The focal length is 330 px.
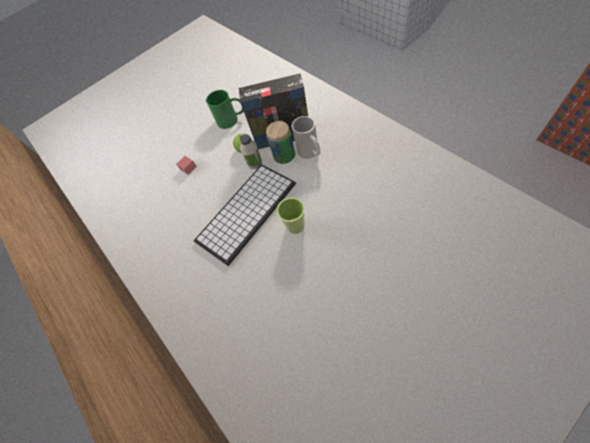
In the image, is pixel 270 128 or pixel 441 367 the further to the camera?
pixel 270 128

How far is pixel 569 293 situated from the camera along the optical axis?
2.294 ft

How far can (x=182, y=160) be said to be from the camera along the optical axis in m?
1.01

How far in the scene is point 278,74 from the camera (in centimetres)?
119.5

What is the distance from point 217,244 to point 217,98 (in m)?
0.51

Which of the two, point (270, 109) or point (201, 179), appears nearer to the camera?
point (270, 109)

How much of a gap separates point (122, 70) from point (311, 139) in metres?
0.96

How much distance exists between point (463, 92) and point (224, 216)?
1929 mm

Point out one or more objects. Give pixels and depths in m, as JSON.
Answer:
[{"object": "keyboard", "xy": [244, 214], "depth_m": 0.900}, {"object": "mug", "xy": [306, 138], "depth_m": 0.911}, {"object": "block", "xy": [186, 165], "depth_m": 1.002}, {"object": "box", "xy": [273, 105], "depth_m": 0.896}]

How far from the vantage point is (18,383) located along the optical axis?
162.2cm

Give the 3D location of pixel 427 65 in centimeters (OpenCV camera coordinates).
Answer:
(92.0, -108.6, 228.1)

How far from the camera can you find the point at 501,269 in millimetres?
744

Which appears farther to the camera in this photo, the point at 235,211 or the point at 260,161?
the point at 260,161

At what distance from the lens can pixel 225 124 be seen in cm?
107.9

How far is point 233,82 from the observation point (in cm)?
121.1

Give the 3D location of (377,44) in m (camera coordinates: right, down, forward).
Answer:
(0.621, -1.328, 2.468)

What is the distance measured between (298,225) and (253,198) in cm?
17.5

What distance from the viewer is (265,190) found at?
3.048 feet
